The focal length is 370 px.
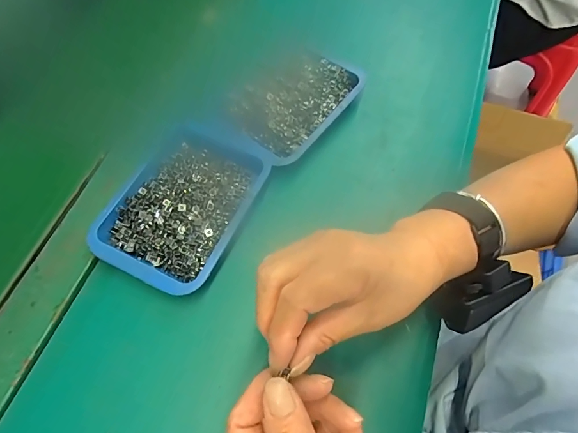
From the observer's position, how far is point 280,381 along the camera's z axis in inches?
7.60

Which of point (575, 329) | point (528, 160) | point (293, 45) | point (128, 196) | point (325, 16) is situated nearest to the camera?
point (575, 329)

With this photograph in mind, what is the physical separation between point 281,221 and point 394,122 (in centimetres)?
16.8

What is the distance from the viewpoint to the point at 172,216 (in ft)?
1.12

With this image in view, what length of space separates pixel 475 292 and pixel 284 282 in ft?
0.49

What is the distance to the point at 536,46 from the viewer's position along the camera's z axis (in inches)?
36.64

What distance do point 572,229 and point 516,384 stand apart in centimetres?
12.5

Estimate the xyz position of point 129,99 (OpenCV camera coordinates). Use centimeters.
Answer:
(-64.6, -47.3, 150.6)

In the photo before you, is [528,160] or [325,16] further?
[325,16]

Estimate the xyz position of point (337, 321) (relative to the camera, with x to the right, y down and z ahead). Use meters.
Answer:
(0.027, 0.060, 0.211)

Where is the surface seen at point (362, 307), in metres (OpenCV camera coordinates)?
(0.042, 0.052, 0.212)

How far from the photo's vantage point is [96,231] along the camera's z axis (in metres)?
0.33

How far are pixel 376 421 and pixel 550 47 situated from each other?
105.8 centimetres

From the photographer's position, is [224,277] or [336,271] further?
[224,277]

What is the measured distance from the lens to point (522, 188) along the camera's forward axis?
28.7cm

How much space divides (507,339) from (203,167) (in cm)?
30.1

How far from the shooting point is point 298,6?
23.90 inches

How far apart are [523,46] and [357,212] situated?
2.888ft

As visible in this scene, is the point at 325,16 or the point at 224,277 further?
the point at 325,16

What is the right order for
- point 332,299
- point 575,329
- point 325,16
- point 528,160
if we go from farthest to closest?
1. point 325,16
2. point 528,160
3. point 575,329
4. point 332,299

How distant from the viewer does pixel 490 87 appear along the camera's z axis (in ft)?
4.81

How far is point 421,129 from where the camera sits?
1.344ft

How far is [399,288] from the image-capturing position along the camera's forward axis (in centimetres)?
21.5
